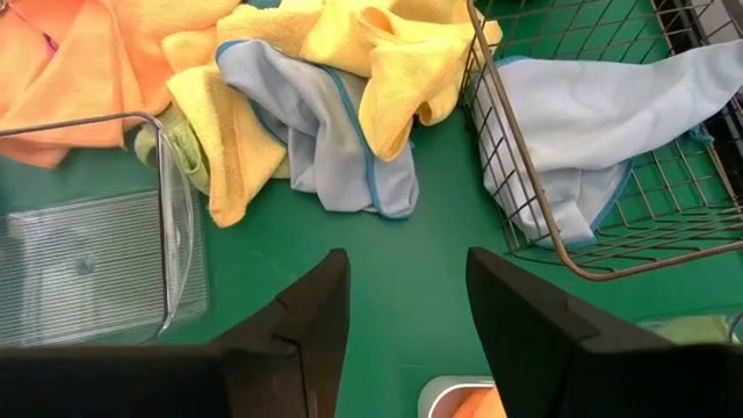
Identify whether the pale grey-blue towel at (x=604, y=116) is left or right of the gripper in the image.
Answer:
right
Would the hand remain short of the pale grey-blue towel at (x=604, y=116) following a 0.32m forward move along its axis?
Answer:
no
